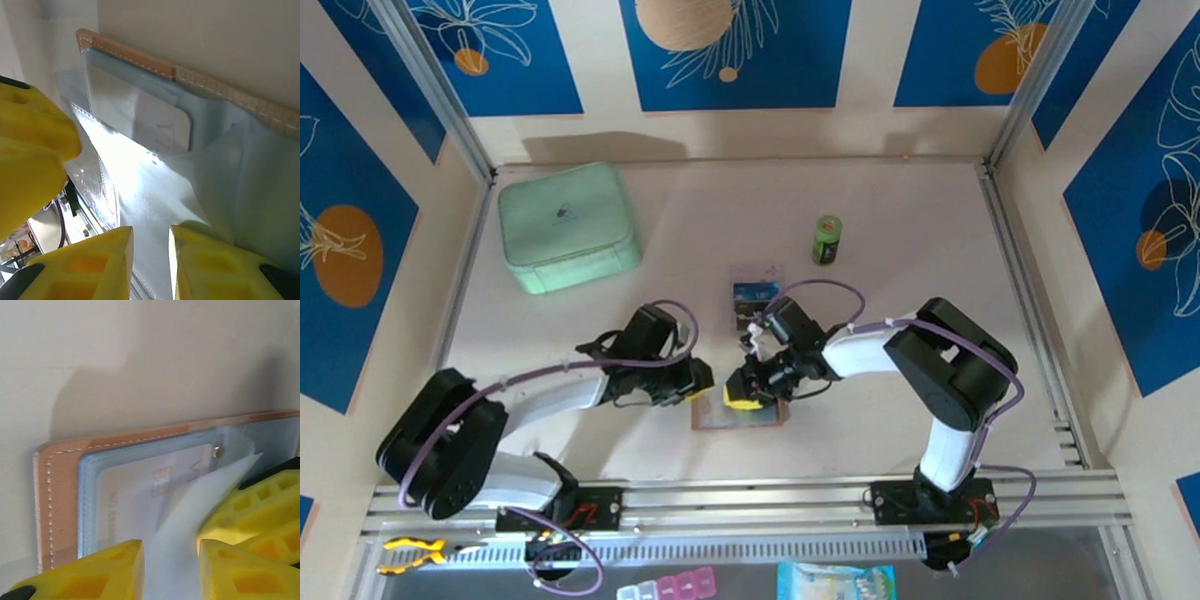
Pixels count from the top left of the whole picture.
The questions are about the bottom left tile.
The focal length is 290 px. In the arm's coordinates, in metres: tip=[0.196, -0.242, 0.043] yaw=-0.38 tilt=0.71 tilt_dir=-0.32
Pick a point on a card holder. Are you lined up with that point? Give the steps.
Card holder: pixel (52, 491)
Where the gripper would land if lowered straight down: (128, 517)
Error right in the image ≈ -0.025 m
Error up in the image ≈ 0.021 m
Image right, in the arm's axes = (cos(yaw), sin(yaw)) = (cos(-0.38), sin(-0.38)) = (0.929, -0.371)
Image up, in the arm's axes = (-sin(yaw), cos(yaw)) = (0.371, 0.929)
Move = error right × image right + error up × image up = -0.025 × (0.929, -0.371) + 0.021 × (0.371, 0.929) = (-0.015, 0.029) m
New position = tip + move = (0.196, -0.242) + (-0.015, 0.029) = (0.181, -0.213) m
Distance to move = √((-0.015)² + 0.029²) = 0.033 m
Lined up (within 0.02 m)? 0.033 ≥ 0.02, so no
